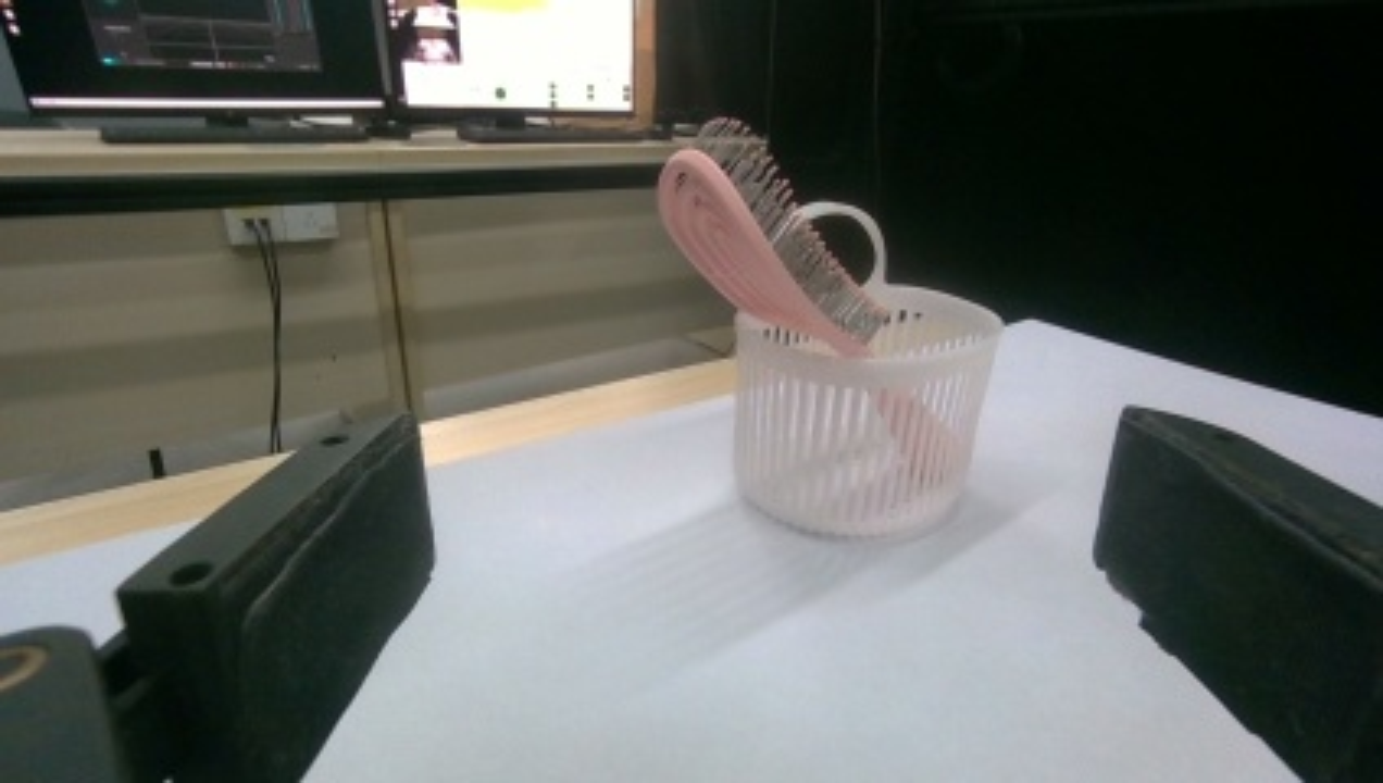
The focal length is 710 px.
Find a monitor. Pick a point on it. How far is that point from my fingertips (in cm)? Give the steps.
Where the fingertips would meet: pixel (753, 438), depth ~ 11.4 cm
Monitor: pixel (497, 60), depth ~ 162.9 cm
Forward = object depth - fingertip depth = 162.9 - 11.4 = 151.5 cm
Right of the fingertips ~ -46.1 cm
Down from the fingertips ~ -77.4 cm
Distance = sqrt(forward**2 + right**2 + down**2) = sqrt(151.5**2 + (-46.1)**2 + (-77.4)**2) = 176.3 cm
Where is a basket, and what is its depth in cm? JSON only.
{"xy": [852, 425], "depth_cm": 30.1}
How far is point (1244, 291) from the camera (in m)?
1.06
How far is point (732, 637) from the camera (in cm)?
27.1
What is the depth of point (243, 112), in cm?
142.3
